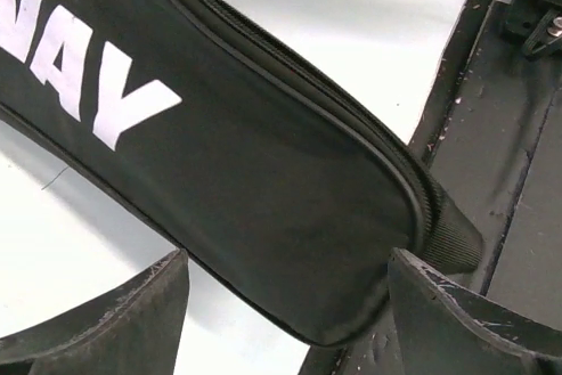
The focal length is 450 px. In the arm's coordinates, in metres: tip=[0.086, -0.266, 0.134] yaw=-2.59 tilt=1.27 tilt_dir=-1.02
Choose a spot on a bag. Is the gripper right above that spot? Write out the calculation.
Bag: at (81, 38)
Going straight down, the gripper lands at: (291, 287)
Offset right in the picture ≈ -0.091 m
Offset up in the picture ≈ 0.103 m
Picture right, in the arm's axes = (cos(yaw), sin(yaw)) = (cos(-2.59), sin(-2.59)) = (-0.852, -0.524)
Picture up, in the arm's axes = (-sin(yaw), cos(yaw)) = (0.524, -0.852)
Move = offset right × picture right + offset up × picture up = -0.091 × (-0.852, -0.524) + 0.103 × (0.524, -0.852) = (0.132, -0.040) m
Target = tip + move = (0.086, -0.266) + (0.132, -0.040) = (0.218, -0.306) m
Length of the move = √(0.132² + (-0.040)²) = 0.138 m
Lined up (within 0.02 m)? 0.138 ≥ 0.02, so no
